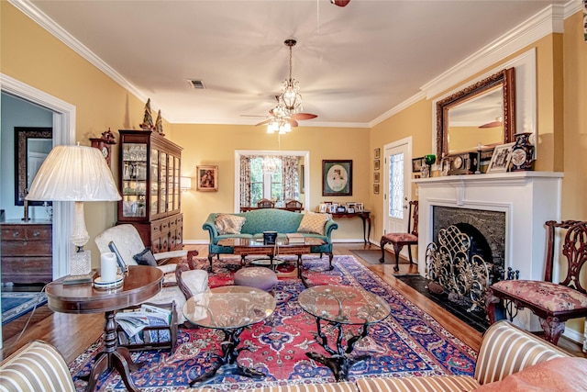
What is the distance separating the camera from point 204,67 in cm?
362

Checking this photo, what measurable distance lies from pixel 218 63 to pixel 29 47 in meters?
1.78

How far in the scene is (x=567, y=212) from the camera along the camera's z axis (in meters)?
2.44

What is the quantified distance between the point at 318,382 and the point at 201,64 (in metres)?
3.65

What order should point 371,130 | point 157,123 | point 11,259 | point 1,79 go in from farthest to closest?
point 371,130, point 157,123, point 11,259, point 1,79

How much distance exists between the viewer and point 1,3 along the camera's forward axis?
2.22 m

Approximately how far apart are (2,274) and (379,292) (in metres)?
4.81

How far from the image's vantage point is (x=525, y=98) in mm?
2746

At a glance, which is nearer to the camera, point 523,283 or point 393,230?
point 523,283

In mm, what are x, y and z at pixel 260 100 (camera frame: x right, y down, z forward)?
(-598, -1703, 4910)

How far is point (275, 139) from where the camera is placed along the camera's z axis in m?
6.51

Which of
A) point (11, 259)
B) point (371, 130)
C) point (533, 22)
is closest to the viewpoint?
point (533, 22)

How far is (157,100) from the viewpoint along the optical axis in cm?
509

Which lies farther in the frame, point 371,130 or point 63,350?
point 371,130

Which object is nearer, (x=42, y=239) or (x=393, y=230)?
(x=42, y=239)

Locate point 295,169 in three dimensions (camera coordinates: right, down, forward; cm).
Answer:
(8, -91, 938)

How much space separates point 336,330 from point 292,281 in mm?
1444

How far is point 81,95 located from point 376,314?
3833mm

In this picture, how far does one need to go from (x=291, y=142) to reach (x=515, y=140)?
4.48m

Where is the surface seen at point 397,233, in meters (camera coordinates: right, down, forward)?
(1.78, 0.64, 4.71)

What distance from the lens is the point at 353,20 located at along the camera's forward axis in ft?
8.50

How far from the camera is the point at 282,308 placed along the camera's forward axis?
9.86 feet

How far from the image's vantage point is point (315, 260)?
509cm
